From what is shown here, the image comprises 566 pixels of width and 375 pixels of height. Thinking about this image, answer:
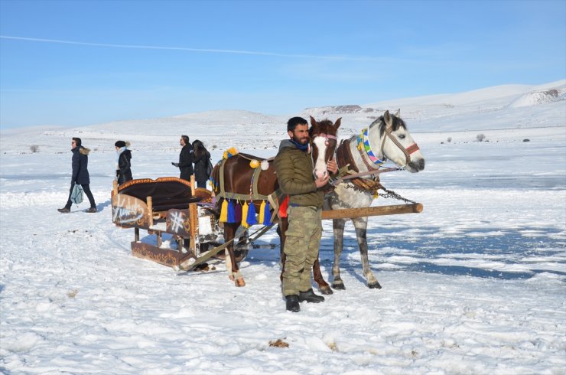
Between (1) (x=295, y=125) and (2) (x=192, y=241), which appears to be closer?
(1) (x=295, y=125)

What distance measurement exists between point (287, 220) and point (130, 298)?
1.95 metres

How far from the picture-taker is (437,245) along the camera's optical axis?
930 centimetres

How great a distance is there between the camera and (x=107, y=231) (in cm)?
1143

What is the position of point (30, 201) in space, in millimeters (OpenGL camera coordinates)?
(-7469, -419, -16906)

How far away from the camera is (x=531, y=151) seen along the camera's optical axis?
3403 cm

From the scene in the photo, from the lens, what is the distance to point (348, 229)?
37.5 ft

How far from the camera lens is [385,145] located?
6.18 metres

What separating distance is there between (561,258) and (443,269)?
1.82 metres

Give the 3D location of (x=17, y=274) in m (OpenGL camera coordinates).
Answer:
(-3.46, -1.13, -7.43)

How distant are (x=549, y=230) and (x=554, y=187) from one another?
7250 mm

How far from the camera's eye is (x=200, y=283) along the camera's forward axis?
7059mm

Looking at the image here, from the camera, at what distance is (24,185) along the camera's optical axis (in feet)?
68.0

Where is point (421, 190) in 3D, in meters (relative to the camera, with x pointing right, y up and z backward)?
(4.19, -0.08, -17.33)

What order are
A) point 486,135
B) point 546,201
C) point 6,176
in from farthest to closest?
point 486,135
point 6,176
point 546,201

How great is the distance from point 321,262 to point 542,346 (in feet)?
12.9

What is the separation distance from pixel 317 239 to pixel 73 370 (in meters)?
2.69

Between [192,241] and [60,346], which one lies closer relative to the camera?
[60,346]

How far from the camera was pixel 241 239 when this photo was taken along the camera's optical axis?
804cm

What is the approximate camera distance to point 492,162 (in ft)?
89.2

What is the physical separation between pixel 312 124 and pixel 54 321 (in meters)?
3.11

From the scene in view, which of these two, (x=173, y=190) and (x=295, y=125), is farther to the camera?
(x=173, y=190)

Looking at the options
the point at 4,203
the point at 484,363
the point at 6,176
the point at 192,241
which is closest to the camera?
the point at 484,363
